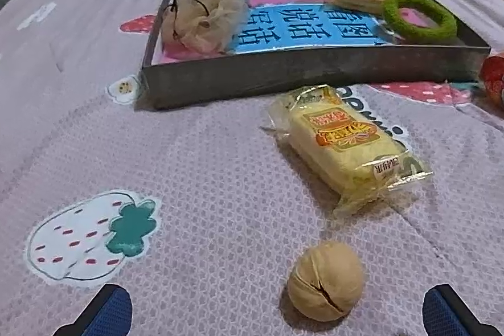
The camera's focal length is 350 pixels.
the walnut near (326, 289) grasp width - 33 millimeters
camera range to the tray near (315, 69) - 260 millimeters
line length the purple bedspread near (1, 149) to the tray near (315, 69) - 255 millimeters
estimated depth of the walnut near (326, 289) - 129 millimeters
